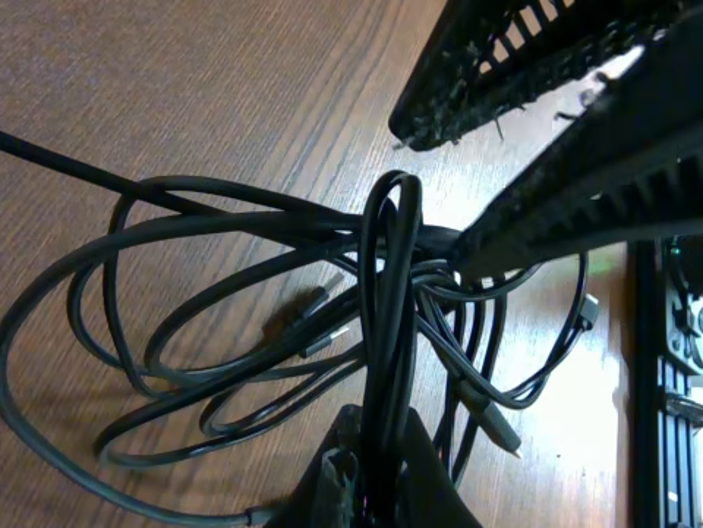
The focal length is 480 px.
| brown wood-grain table (x, y) | [94, 101] |
| Euclidean the surface at [404, 113]–the surface at [380, 302] | 5.3 cm. |
